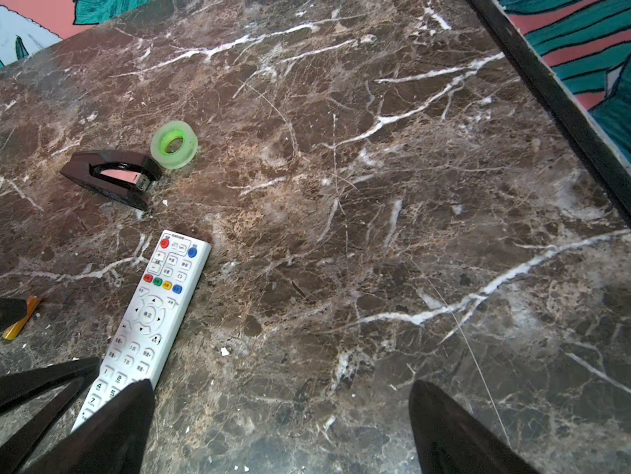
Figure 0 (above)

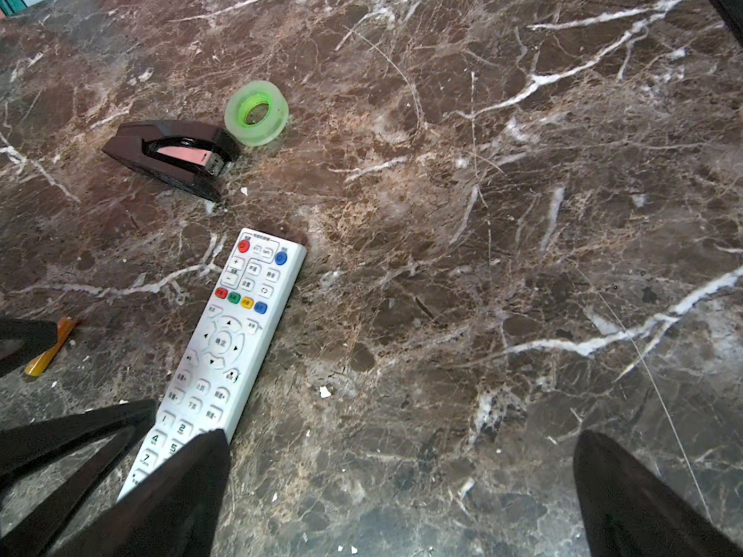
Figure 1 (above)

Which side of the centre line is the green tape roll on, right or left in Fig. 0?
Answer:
Left
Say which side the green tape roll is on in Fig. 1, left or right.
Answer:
Left
